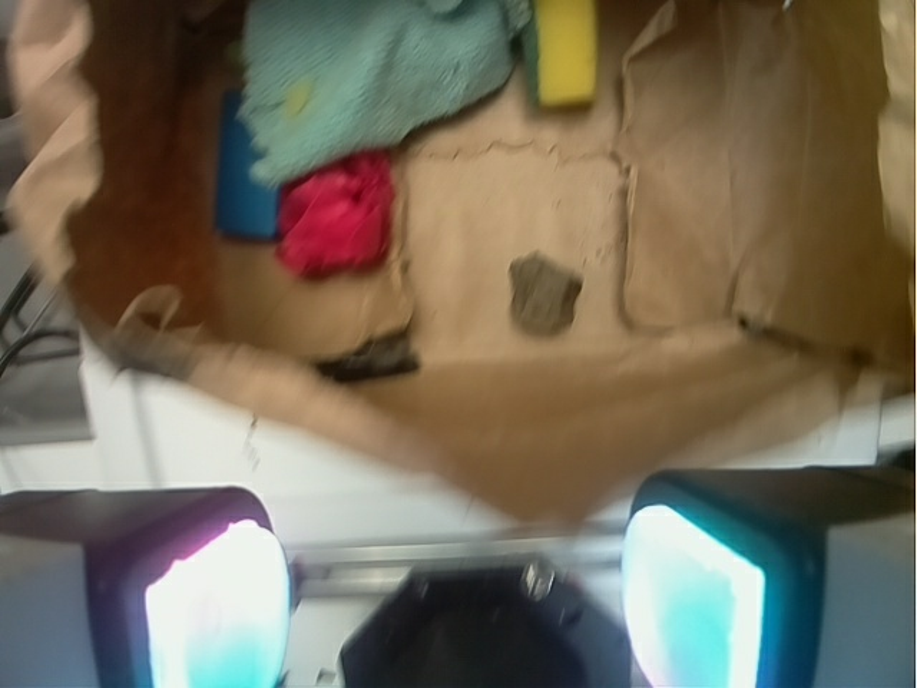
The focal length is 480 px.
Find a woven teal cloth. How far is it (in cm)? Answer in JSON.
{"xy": [346, 75], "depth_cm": 16.8}
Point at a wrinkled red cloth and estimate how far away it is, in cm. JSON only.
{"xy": [335, 211], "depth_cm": 17.6}
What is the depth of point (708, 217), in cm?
20.9
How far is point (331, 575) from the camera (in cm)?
26.7
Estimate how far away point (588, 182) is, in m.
0.214
